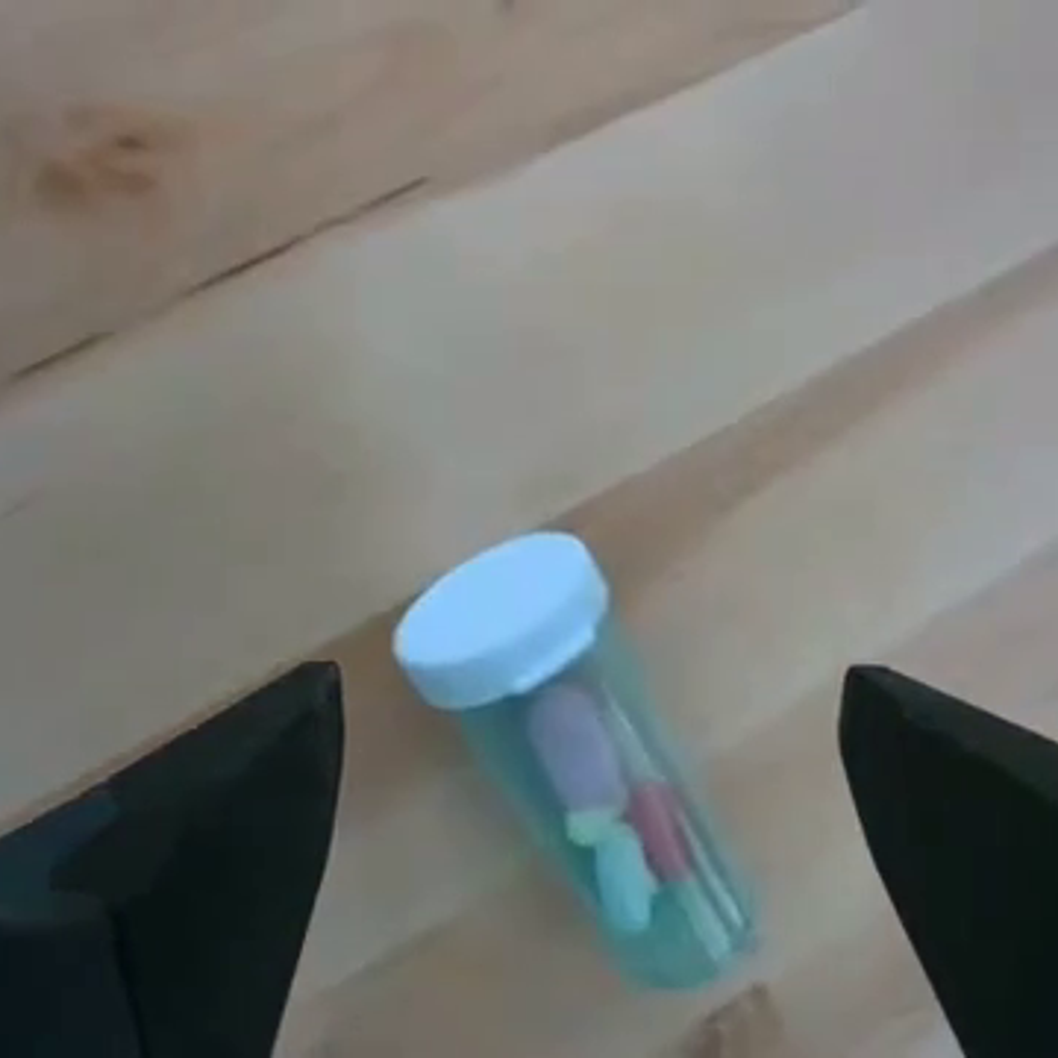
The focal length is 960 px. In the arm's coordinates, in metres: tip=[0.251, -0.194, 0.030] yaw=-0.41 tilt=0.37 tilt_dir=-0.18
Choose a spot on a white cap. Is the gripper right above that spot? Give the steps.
White cap: pixel (498, 615)
Where the gripper would land: (520, 630)
Offset right in the image ≈ -0.008 m
Offset up in the image ≈ 0.008 m
Image right, in the arm's axes = (cos(yaw), sin(yaw)) = (cos(-0.41), sin(-0.41)) = (0.917, -0.399)
Image up, in the arm's axes = (-sin(yaw), cos(yaw)) = (0.399, 0.917)
Move = offset right × image right + offset up × image up = -0.008 × (0.917, -0.399) + 0.008 × (0.399, 0.917) = (-0.004, 0.011) m
Target = tip + move = (0.251, -0.194) + (-0.004, 0.011) = (0.247, -0.183) m
Distance to move = √((-0.004)² + 0.011²) = 0.012 m
Lined up (within 0.02 m)? 0.012 < 0.02, so yes
